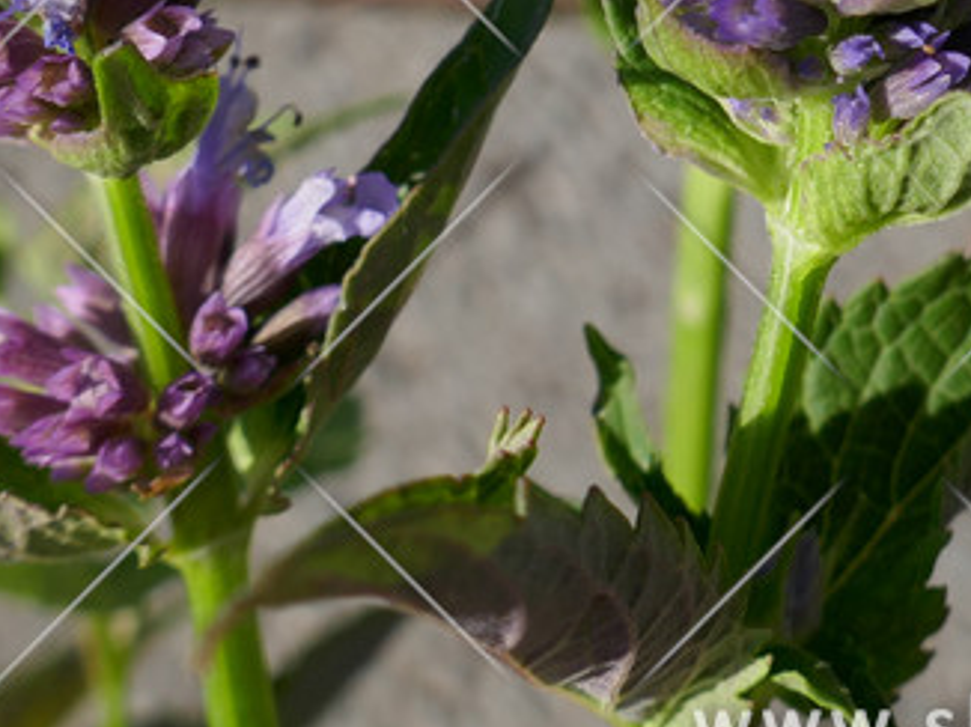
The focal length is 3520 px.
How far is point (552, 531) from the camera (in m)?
0.223
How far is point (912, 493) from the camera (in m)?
0.258
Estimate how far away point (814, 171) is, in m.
0.233
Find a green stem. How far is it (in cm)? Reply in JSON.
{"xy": [769, 397], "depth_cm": 24.1}
